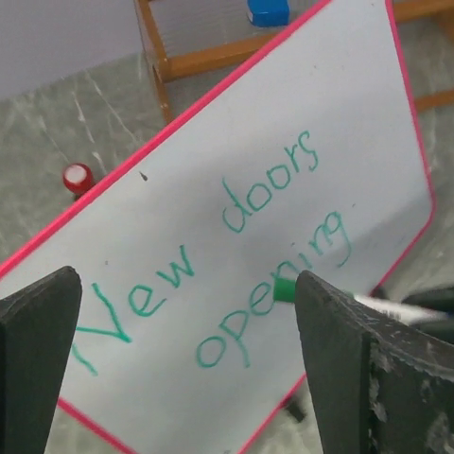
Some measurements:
Compared with the jaws, the red-and-white cap at pixel [78, 177] is off to the left.
The lateral correction needed for the board at pixel [333, 113] is to the right.
